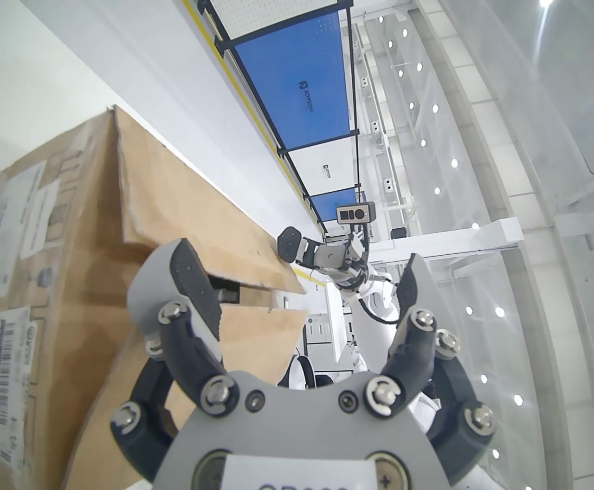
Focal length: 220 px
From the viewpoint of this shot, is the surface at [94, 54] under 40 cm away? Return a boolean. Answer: false
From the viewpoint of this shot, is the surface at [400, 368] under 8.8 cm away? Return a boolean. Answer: true
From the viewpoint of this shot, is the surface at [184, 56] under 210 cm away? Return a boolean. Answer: true
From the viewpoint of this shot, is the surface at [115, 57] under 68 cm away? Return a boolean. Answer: false
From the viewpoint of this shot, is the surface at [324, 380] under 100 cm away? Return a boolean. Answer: false
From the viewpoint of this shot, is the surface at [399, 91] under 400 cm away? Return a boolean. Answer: false
